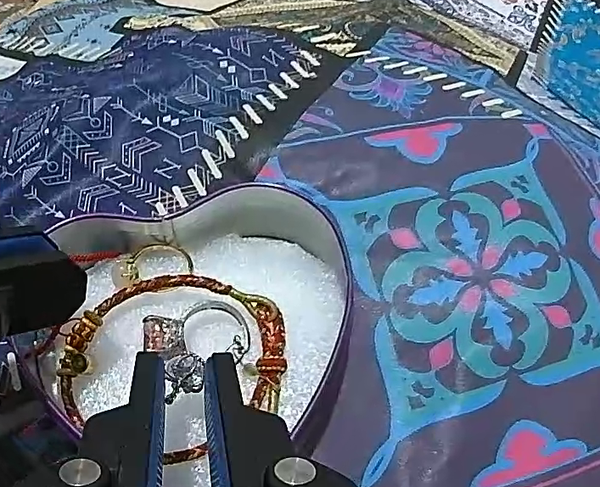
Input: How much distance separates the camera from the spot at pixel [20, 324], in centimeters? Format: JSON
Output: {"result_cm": 10}
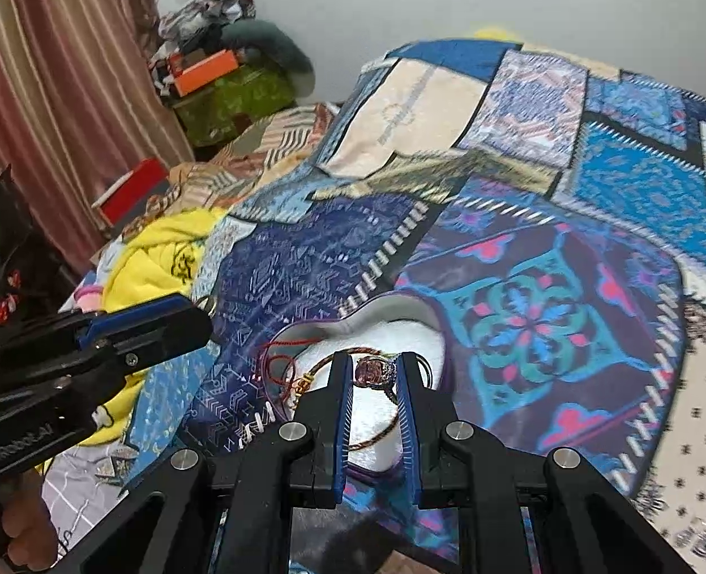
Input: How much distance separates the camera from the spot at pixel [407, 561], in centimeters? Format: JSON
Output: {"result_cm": 13}
